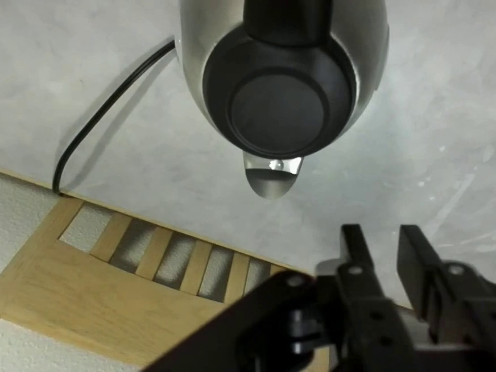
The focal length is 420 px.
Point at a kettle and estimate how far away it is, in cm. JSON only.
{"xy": [281, 57], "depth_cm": 20.8}
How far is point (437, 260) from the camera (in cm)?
13.7
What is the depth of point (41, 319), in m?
0.472
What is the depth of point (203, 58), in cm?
22.5
